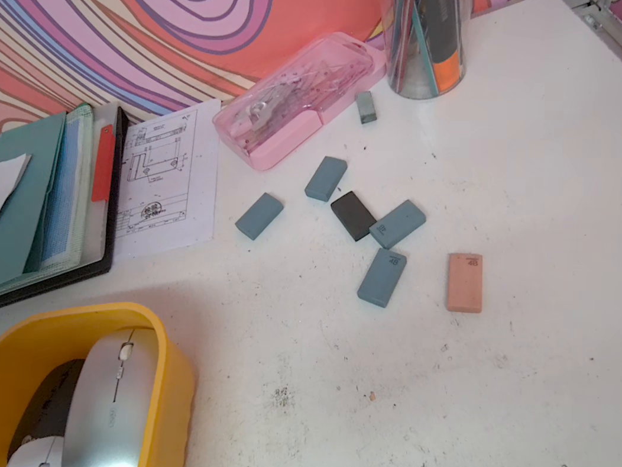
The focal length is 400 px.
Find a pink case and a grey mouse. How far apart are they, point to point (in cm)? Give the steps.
Pink case: at (274, 116), depth: about 45.3 cm
Grey mouse: at (109, 410), depth: about 26.8 cm
Gap across the image: about 27.1 cm
Depth gap = 45.3 - 26.8 = 18.5 cm
Straight-line distance = sqrt(gap across the image^2 + depth gap^2) = sqrt(27.1^2 + 18.5^2) = 32.8 cm
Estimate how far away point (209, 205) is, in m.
0.429
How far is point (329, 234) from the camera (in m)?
0.381
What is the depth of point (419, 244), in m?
0.356
